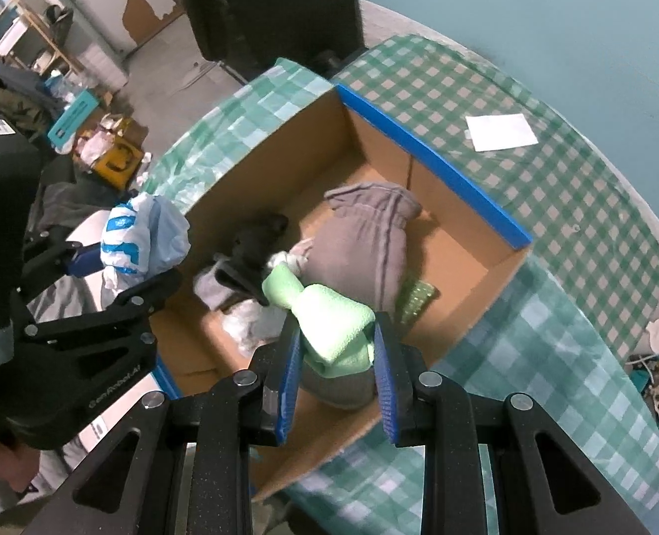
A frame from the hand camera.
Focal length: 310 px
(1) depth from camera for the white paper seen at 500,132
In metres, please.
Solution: 0.661 metres
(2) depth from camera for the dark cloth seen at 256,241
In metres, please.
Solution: 0.292 metres
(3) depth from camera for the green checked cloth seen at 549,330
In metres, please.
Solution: 0.268 metres
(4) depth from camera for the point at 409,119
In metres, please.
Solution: 0.727 metres
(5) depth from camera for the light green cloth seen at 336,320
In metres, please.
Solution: 0.107 metres
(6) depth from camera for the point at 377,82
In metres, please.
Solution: 0.763 metres
